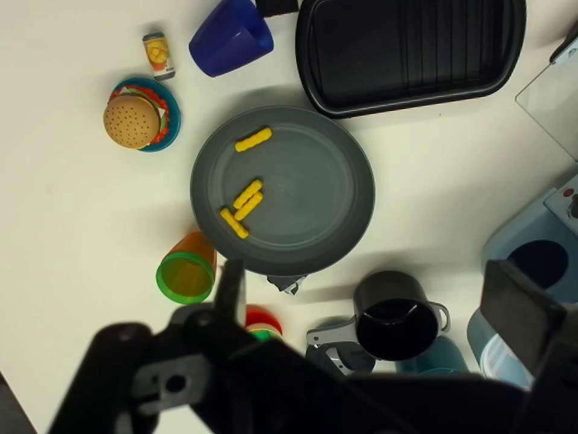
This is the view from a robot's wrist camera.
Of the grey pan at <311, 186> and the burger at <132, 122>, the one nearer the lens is the burger.
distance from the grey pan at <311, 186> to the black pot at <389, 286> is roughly 185 millimeters
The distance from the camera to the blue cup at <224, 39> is 489 millimeters.
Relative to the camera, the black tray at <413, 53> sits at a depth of 549 millimeters.
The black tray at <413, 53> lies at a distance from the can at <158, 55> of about 313 millimeters.
